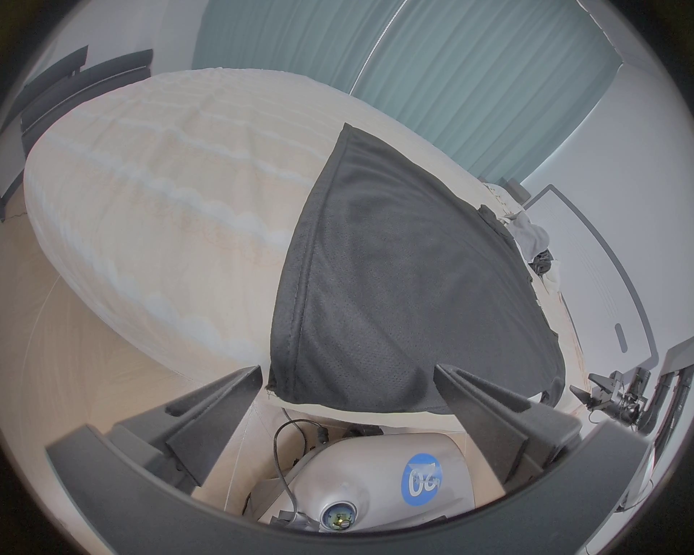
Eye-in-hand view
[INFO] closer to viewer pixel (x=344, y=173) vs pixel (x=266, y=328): pixel (x=266, y=328)
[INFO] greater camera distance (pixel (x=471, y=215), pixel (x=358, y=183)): pixel (x=471, y=215)
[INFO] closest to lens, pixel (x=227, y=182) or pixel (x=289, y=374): pixel (x=289, y=374)
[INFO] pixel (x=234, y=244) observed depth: 10.8 centimetres
